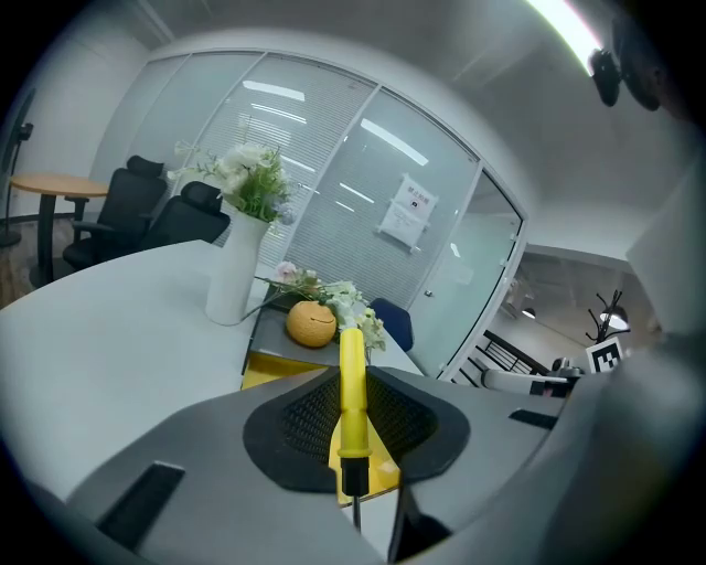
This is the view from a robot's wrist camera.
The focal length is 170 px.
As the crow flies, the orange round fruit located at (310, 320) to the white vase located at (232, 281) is 17.7 centimetres.
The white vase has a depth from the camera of 28.7 centimetres.
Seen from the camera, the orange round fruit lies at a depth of 28.2 centimetres.
